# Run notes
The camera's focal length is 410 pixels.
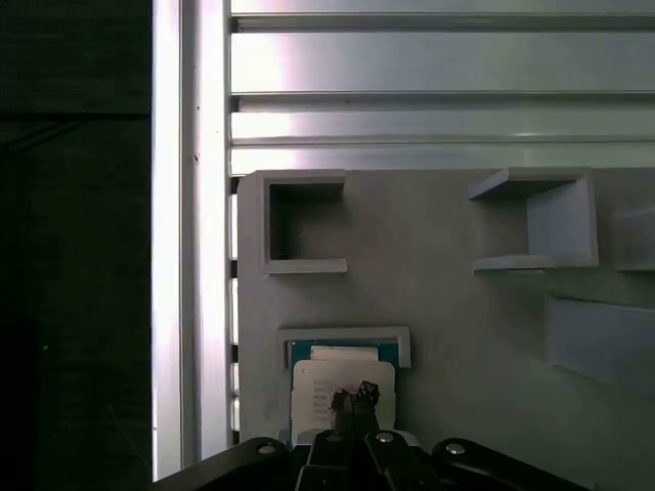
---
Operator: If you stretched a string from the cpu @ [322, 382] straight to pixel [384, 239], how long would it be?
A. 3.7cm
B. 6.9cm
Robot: B. 6.9cm
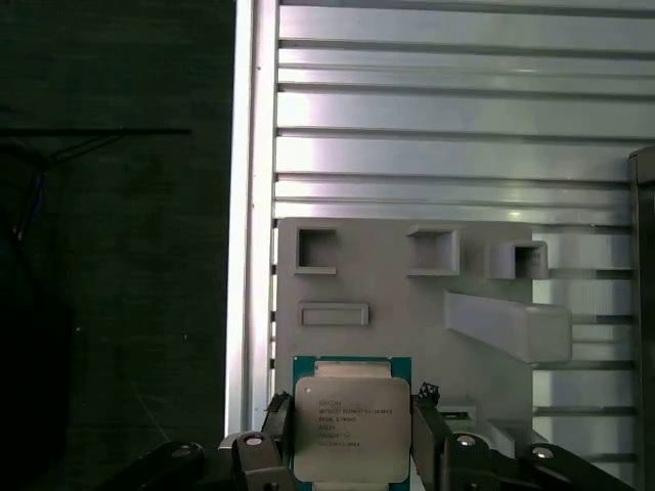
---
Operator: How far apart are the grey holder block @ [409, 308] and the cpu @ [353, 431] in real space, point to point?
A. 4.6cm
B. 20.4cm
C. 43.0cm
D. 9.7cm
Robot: B. 20.4cm
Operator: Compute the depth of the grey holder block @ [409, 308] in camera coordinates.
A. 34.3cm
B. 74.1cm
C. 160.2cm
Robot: A. 34.3cm
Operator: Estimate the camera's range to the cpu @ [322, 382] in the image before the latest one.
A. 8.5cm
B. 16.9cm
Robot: B. 16.9cm
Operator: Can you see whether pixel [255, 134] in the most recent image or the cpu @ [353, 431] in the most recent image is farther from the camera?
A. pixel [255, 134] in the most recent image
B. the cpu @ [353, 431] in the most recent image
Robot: A. pixel [255, 134] in the most recent image
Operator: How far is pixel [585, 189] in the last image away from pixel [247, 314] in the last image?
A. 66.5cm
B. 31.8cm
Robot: B. 31.8cm
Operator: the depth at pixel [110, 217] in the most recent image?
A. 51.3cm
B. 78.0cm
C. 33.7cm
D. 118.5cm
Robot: D. 118.5cm
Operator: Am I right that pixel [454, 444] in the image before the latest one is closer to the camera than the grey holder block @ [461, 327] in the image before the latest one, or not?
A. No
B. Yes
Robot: B. Yes
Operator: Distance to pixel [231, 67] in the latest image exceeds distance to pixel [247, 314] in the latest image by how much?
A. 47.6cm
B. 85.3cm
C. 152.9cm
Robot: B. 85.3cm
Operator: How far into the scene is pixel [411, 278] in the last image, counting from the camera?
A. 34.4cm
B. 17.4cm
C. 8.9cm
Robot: A. 34.4cm
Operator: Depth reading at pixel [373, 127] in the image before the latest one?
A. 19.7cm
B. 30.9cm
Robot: A. 19.7cm
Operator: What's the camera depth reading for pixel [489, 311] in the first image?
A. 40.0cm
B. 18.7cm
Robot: B. 18.7cm
